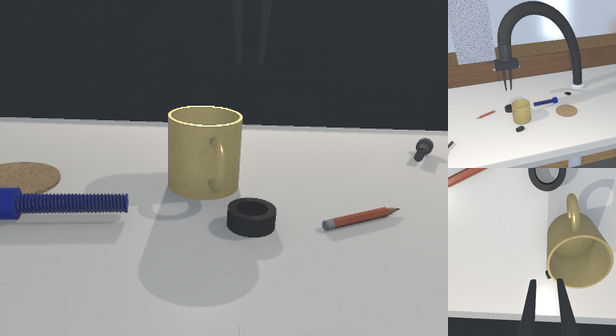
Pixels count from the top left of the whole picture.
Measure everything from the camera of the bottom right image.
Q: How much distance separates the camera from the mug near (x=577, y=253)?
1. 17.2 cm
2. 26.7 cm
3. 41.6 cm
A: 2
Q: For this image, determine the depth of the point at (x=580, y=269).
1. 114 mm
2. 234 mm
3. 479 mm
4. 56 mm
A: 2
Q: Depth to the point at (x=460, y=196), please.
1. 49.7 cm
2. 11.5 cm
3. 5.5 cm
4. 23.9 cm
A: 4
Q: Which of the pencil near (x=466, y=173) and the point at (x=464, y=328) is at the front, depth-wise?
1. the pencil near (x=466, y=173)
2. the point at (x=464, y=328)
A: 1
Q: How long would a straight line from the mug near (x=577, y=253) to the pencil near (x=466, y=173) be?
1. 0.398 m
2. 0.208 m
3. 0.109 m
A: 2
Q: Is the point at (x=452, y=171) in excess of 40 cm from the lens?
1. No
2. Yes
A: 1
